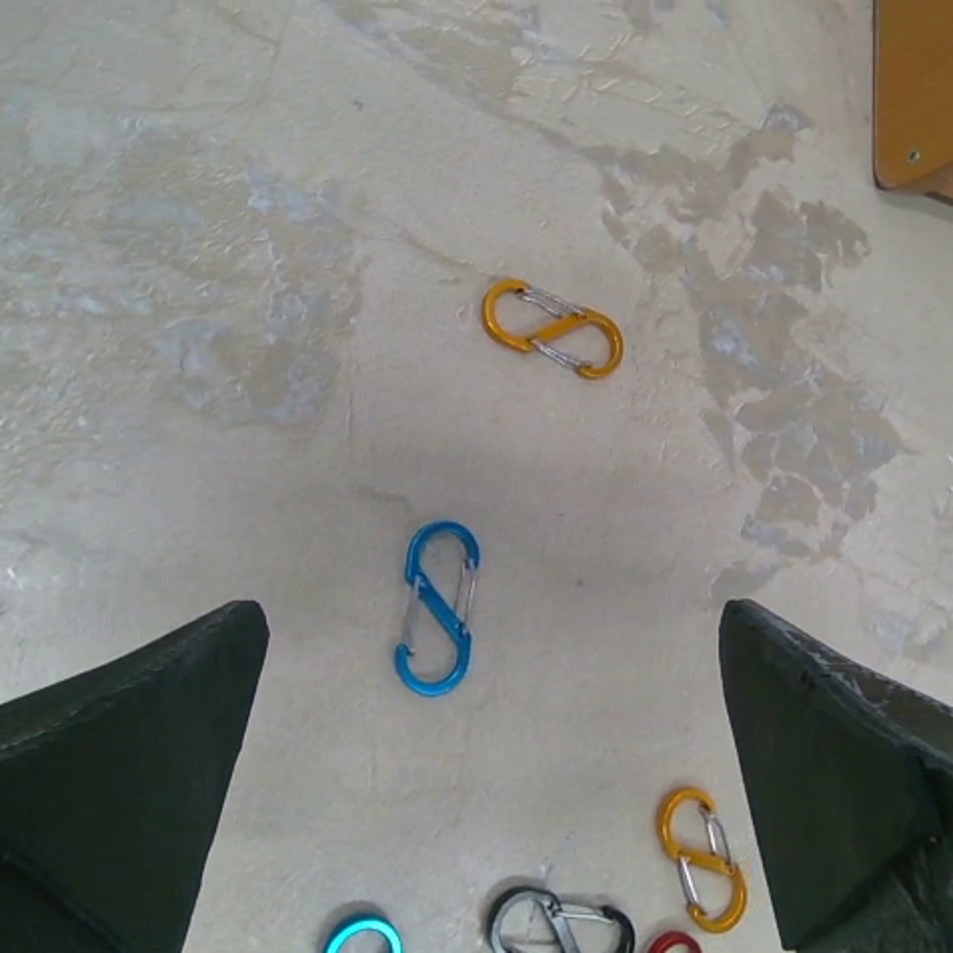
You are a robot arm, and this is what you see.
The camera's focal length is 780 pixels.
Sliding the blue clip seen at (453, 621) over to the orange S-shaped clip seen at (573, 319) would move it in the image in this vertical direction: up.
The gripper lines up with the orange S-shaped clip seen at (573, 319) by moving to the right.
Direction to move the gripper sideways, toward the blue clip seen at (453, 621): left.
